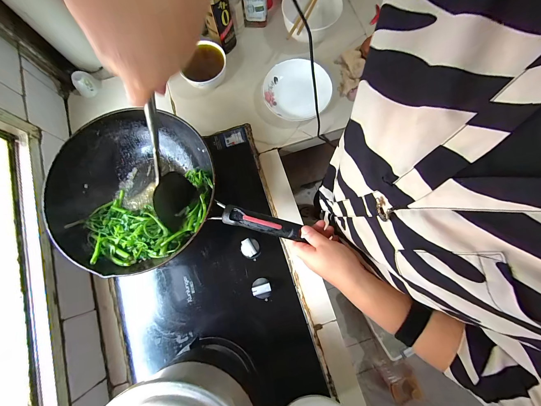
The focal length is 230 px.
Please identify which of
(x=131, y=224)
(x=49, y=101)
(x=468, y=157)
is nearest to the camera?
(x=468, y=157)

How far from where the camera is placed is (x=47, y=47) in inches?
22.10

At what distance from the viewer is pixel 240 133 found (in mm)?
613

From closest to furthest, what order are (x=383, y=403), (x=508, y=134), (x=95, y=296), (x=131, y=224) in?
(x=508, y=134) < (x=131, y=224) < (x=95, y=296) < (x=383, y=403)

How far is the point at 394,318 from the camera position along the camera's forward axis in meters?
0.281

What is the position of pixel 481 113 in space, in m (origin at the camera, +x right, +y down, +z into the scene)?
(0.137, -0.058, 0.148)

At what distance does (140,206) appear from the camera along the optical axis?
1.673ft

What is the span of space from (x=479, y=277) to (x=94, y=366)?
26.61 inches

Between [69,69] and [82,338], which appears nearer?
[82,338]

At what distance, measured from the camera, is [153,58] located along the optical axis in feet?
0.548

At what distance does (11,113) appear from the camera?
0.470 meters

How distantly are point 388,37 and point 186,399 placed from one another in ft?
1.453

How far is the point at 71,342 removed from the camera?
47.0 cm

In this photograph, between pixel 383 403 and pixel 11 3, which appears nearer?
pixel 11 3

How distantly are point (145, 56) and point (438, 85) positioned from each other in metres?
0.212

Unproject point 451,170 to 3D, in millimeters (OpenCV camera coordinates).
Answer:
(133, -24, 168)

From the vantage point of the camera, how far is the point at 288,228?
1.320 ft

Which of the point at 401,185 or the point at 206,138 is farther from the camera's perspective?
the point at 206,138

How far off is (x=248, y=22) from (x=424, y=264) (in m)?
0.762

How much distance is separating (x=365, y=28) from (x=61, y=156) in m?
0.833

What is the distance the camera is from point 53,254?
0.470m

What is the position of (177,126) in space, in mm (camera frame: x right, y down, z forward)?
(-195, -161, 482)

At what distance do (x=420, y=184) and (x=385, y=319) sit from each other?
0.189m
